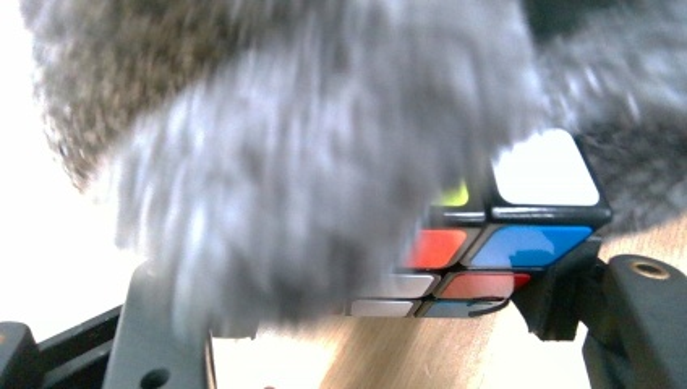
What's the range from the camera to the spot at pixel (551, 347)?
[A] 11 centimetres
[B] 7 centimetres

[A] 11 centimetres

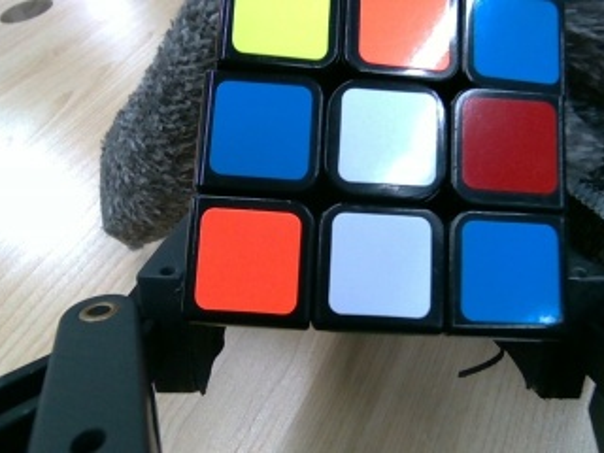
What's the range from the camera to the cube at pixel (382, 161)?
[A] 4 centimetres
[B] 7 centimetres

[B] 7 centimetres

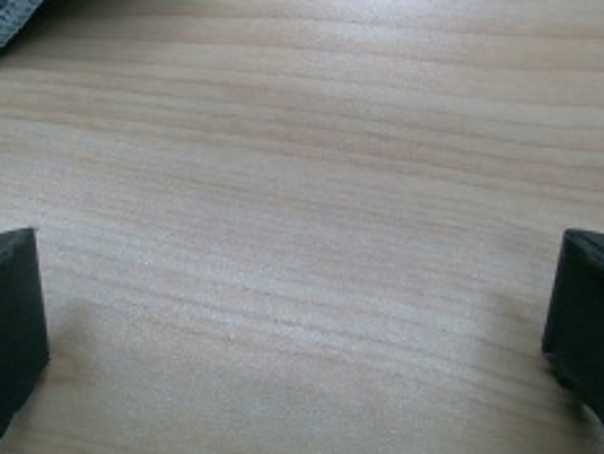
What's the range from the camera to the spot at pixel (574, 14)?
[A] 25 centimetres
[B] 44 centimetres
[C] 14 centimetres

[C] 14 centimetres

